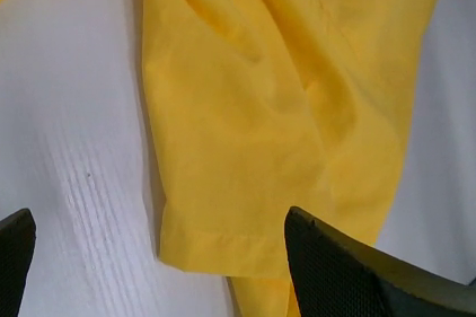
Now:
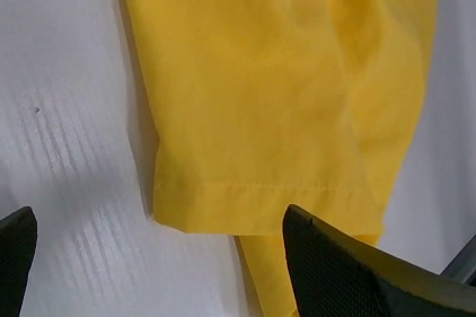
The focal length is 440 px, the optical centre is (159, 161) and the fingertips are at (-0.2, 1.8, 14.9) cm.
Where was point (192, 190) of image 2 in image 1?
[191, 237]
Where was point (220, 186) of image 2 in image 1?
[213, 235]
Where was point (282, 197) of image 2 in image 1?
[265, 247]
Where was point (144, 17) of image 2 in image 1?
[157, 105]
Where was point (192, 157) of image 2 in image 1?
[191, 211]
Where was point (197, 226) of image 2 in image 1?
[195, 266]
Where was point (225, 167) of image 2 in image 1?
[217, 220]
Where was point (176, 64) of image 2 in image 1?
[180, 142]
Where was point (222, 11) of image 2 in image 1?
[217, 101]
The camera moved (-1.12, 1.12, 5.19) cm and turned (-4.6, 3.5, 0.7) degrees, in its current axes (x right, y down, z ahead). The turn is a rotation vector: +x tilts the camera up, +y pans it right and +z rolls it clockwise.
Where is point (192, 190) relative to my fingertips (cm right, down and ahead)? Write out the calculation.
Same point in image 1: (191, 237)
Lens distortion: small
With the camera's turn undone = (191, 237) rotated by (4.6, -3.5, -0.7) degrees = (165, 201)
Parallax in x = 165 - 192 = -27 px
Pixels from centre = 165 - 159 = 6 px
Depth = (focal length × move right - pixels from centre × move ahead) / parallax = (440 × (-1.12) - 6 × 5.19) / (-27) = (-492.8 - 31.14) / (-27) = -523.94 / (-27) = 19.4 cm
Right of the camera = (x - centre x) × depth / focal length = (192 - 159) × 19.4 / 440 = 1.5 cm
Down from the camera = (y - centre y) × depth / focal length = (190 - 161) × 19.4 / 440 = 1.3 cm
From the fingertips = (right, down, depth) - fingertips = (1.5, 1.3, 19.4) - (-0.2, 1.8, 14.9) = (1.7, -0.5, 4.5) cm
Between the fingers? no
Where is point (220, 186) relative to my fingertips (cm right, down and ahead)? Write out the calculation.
Same point in image 1: (213, 235)
Lens distortion: small
With the camera's turn undone = (213, 235) rotated by (4.6, -3.5, -0.7) degrees = (186, 198)
Parallax in x = 186 - 220 = -34 px
Pixels from centre = 186 - 159 = 27 px
Depth = (focal length × move right - pixels from centre × move ahead) / parallax = (440 × (-1.12) - 27 × 5.19) / (-34) = (-492.8 - 140.13) / (-34) = -632.93 / (-34) = 18.6 cm
Right of the camera = (x - centre x) × depth / focal length = (220 - 159) × 18.6 / 440 = 2.6 cm
Down from the camera = (y - centre y) × depth / focal length = (186 - 161) × 18.6 / 440 = 1.1 cm
From the fingertips = (right, down, depth) - fingertips = (2.6, 1.1, 18.6) - (-0.2, 1.8, 14.9) = (2.8, -0.7, 3.7) cm
Between the fingers? no
